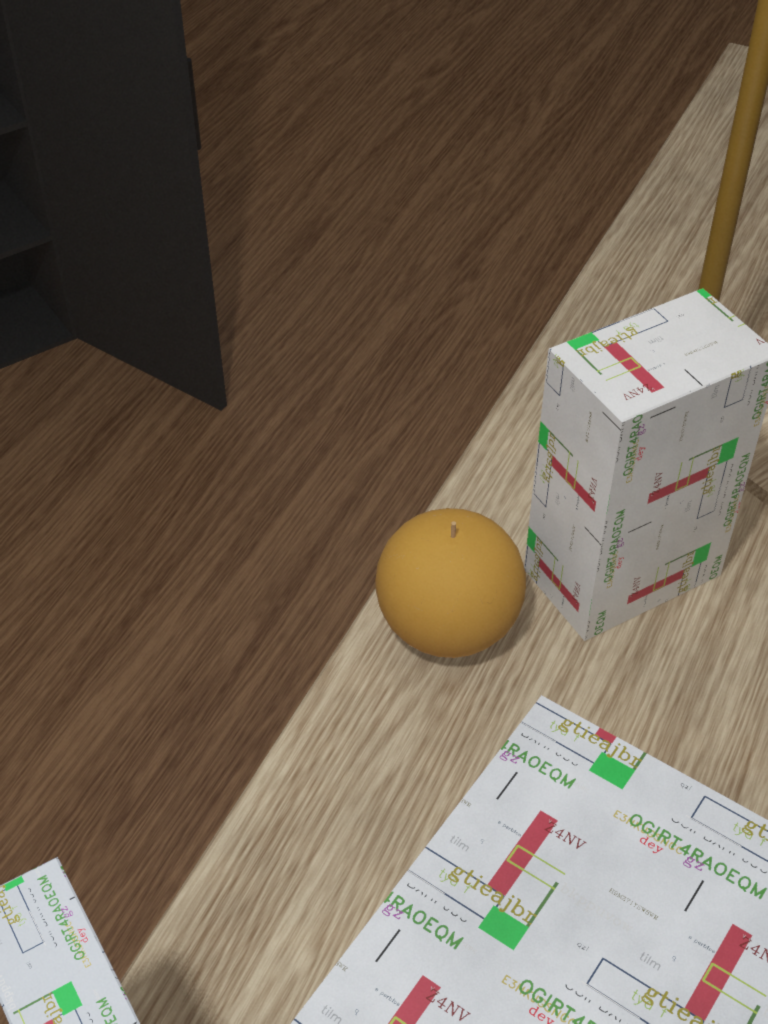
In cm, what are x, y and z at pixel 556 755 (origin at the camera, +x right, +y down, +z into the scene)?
(9.1, 12.8, 72.1)

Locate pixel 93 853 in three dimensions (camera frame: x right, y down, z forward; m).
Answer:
(-0.323, 0.380, 1.526)

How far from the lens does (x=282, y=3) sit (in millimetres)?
2866

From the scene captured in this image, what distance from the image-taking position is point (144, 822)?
1553mm

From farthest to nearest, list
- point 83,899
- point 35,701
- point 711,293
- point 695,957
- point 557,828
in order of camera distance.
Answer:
point 35,701, point 83,899, point 711,293, point 557,828, point 695,957

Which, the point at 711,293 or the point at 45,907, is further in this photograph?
the point at 711,293

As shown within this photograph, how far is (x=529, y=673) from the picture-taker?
2.485 ft

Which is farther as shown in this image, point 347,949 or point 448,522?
point 448,522

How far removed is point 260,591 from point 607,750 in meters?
1.096

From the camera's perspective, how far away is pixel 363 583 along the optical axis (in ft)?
5.880

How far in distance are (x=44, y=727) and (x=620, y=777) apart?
1.075 metres

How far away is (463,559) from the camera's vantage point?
0.716 metres

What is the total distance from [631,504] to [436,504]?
0.564 ft

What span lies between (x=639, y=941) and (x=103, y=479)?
1394mm

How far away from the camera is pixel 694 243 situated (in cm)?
102.7

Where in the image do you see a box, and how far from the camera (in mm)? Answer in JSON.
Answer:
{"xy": [643, 459], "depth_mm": 679}

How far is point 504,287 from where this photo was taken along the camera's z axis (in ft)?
7.268

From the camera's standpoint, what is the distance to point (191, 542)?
6.041 feet
